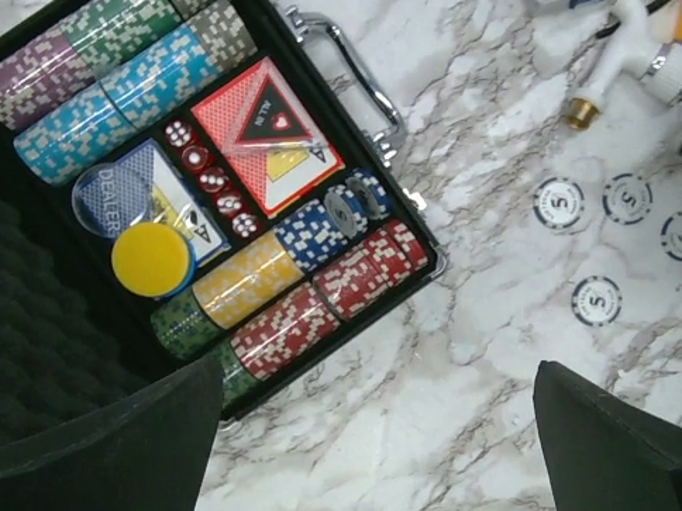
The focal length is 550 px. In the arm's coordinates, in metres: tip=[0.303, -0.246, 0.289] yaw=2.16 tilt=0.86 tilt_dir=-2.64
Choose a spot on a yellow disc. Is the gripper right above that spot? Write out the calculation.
Yellow disc: pixel (151, 255)
Spot straight below the gripper: (359, 324)
Gap right in the image ≈ -0.140 m
Gap up in the image ≈ 0.049 m
Image right, in the arm's axes = (cos(yaw), sin(yaw)) = (cos(2.16), sin(2.16)) = (-0.556, 0.831)
Image up, in the arm's axes = (-sin(yaw), cos(yaw)) = (-0.831, -0.556)
Move = gap right × image right + gap up × image up = -0.140 × (-0.556, 0.831) + 0.049 × (-0.831, -0.556) = (0.037, -0.144) m
Target = tip + move = (0.303, -0.246) + (0.037, -0.144) = (0.340, -0.390) m
Length of the move = √(0.037² + (-0.144)²) = 0.149 m
Lined up (within 0.02 m)? 0.149 ≥ 0.02, so no
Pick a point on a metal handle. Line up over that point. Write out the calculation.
Metal handle: pixel (307, 24)
Spot straight below the gripper: (359, 324)
Gap right in the image ≈ -0.035 m
Gap up in the image ≈ 0.212 m
Image right, in the arm's axes = (cos(yaw), sin(yaw)) = (cos(2.16), sin(2.16)) = (-0.556, 0.831)
Image up, in the arm's axes = (-sin(yaw), cos(yaw)) = (-0.831, -0.556)
Move = gap right × image right + gap up × image up = -0.035 × (-0.556, 0.831) + 0.212 × (-0.831, -0.556) = (-0.157, -0.147) m
Target = tip + move = (0.303, -0.246) + (-0.157, -0.147) = (0.146, -0.393) m
Length of the move = √((-0.157)² + (-0.147)²) = 0.215 m
Lined up before moving (within 0.02 m)? 0.215 ≥ 0.02, so no
